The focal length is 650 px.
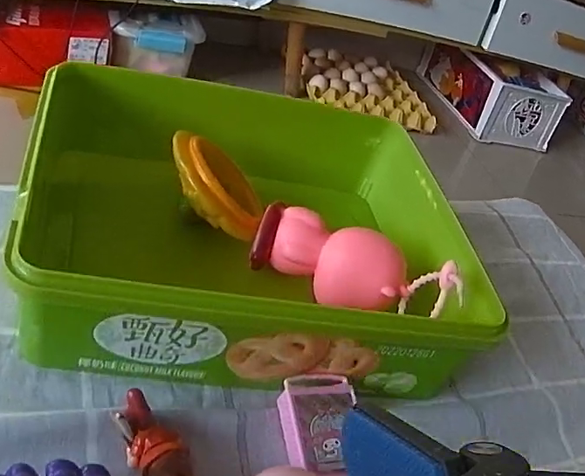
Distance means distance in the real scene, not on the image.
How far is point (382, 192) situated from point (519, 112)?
1.142 m

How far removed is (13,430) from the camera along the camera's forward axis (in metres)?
0.252

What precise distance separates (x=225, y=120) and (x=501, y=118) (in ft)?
3.874

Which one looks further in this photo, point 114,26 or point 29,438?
point 114,26

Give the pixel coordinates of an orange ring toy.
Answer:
(213, 179)

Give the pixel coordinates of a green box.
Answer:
[43, 262]

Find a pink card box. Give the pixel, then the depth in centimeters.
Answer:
(313, 419), 30.6 centimeters

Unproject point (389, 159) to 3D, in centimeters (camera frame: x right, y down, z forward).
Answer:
(7.3, -5.7, 47.6)

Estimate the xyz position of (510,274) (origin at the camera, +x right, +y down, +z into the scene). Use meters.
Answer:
(0.172, 0.027, 0.491)

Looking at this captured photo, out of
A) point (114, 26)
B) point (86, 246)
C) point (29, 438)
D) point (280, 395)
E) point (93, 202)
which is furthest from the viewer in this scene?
point (114, 26)

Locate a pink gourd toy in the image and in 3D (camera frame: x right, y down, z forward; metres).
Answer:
(340, 258), at (0.027, 0.011, 0.361)

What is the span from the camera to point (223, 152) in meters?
0.418

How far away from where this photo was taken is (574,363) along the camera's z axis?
43.8 centimetres

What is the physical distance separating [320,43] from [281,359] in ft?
4.195

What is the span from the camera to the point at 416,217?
434 mm

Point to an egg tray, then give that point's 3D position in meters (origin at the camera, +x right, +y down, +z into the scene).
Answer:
[370,87], at (0.179, -0.325, 1.408)

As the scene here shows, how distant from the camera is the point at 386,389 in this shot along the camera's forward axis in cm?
34.9

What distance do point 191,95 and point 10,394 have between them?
0.772ft

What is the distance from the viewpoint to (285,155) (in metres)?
0.470

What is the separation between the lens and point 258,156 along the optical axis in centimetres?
46.4

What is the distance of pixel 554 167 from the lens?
1542 millimetres

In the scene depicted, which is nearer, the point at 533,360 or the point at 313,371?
the point at 313,371
